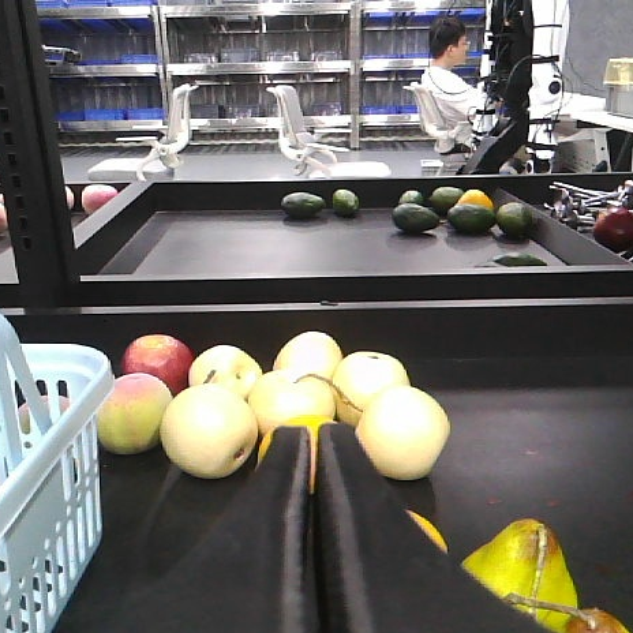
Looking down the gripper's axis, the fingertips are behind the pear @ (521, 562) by 216 mm.
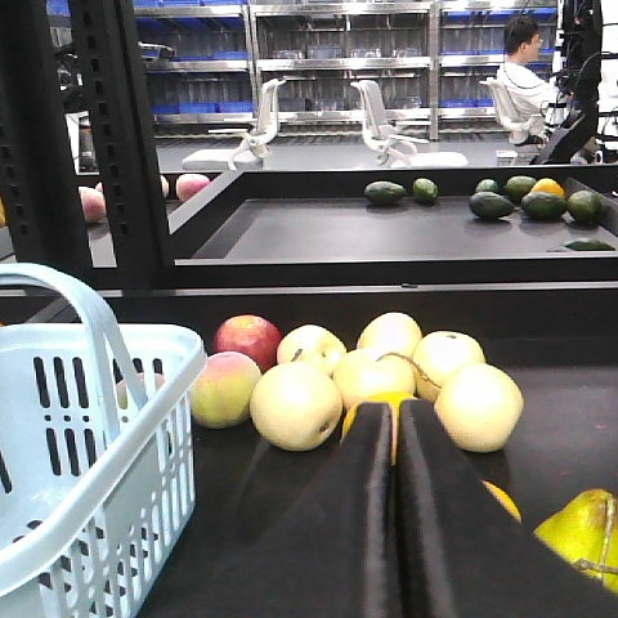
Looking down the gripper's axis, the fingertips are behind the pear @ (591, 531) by 216 mm.
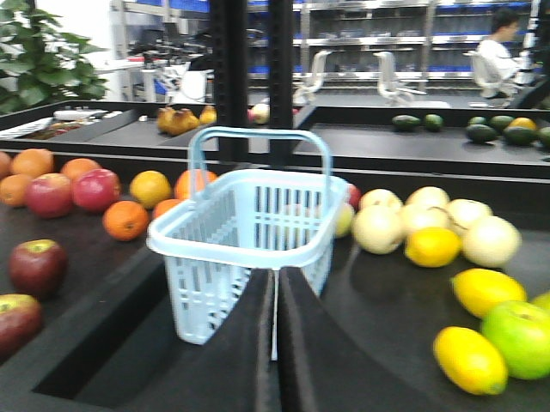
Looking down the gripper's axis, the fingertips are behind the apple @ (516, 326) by 263 mm.
